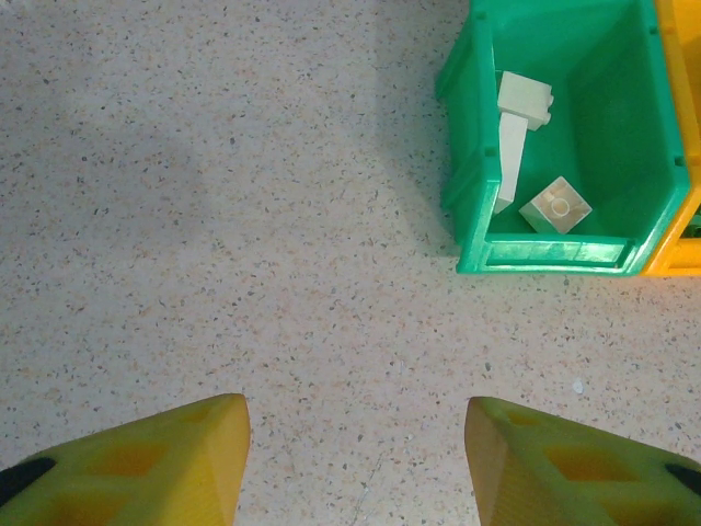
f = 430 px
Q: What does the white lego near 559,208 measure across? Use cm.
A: 3.8 cm.
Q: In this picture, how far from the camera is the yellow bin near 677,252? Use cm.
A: 26.7 cm.
